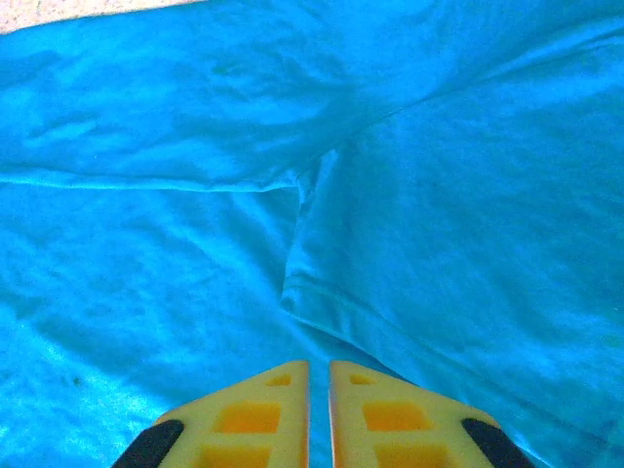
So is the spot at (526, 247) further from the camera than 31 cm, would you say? no
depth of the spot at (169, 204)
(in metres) 0.243 m
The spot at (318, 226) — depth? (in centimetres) 20.9 cm
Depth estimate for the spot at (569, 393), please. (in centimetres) 17.0 cm
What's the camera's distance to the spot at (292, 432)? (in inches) 2.4 in
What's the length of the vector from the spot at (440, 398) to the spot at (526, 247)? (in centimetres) 13.7 cm
